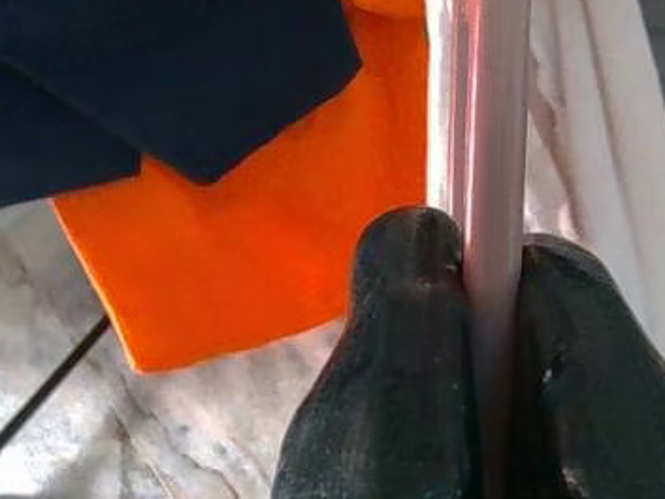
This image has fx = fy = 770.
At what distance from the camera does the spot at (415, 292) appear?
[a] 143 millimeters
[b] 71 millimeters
[b] 71 millimeters

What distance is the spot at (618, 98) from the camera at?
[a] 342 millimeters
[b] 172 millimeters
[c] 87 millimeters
[a] 342 millimeters

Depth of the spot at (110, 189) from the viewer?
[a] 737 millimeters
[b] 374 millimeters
[a] 737 millimeters

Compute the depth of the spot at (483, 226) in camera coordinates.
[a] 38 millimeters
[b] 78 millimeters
[b] 78 millimeters

